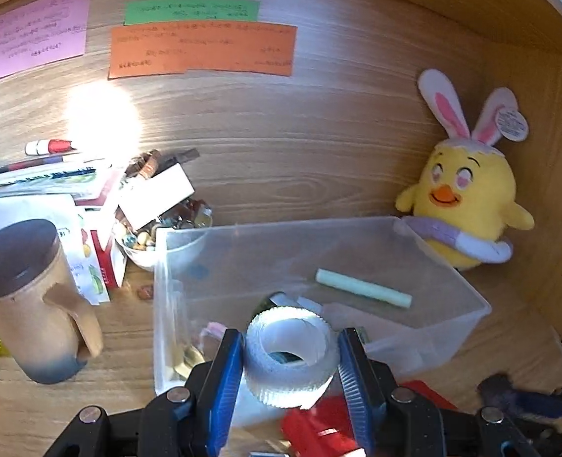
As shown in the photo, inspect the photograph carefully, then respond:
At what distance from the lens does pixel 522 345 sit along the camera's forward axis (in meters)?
0.255

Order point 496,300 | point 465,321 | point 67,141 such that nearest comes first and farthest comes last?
point 465,321 → point 67,141 → point 496,300

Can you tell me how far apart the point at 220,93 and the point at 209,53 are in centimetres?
5.0

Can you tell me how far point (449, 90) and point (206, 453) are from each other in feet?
1.481

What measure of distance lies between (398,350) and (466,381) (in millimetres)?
118

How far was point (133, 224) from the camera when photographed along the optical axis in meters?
0.278

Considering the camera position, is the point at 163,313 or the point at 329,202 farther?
the point at 329,202

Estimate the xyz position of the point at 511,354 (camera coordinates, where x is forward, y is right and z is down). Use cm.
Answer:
(24.4, 25.8, 13.3)

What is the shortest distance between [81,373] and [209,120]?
0.959ft

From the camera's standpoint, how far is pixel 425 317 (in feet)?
0.929

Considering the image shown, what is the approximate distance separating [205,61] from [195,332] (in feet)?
0.924

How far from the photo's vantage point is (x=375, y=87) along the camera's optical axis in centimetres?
35.8

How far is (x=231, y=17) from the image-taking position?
27.3cm

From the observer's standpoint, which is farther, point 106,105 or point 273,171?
point 273,171

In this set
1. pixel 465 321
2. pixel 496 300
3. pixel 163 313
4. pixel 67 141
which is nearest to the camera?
pixel 163 313

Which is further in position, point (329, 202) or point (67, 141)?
point (329, 202)

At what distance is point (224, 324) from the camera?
0.879ft

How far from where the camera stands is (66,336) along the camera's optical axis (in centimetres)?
17.4

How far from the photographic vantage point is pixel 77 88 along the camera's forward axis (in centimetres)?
25.9

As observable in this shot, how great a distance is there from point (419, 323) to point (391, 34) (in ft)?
1.175

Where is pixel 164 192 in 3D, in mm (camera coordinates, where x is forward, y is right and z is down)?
(281, -113, -37)

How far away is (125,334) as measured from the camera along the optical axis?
243 mm

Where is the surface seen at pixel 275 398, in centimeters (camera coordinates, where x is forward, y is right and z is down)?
(10.3, -0.3, 6.4)
